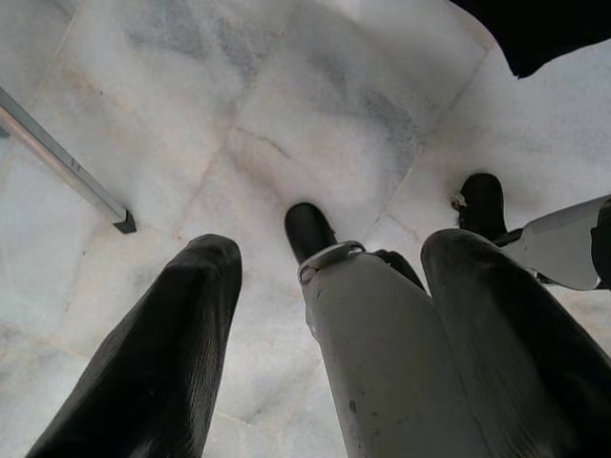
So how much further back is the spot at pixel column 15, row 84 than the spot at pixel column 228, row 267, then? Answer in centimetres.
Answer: 50.0 centimetres
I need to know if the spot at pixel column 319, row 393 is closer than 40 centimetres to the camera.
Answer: No
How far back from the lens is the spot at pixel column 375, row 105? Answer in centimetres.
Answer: 61.4 centimetres
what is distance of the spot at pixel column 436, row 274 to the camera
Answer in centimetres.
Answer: 9.7 centimetres
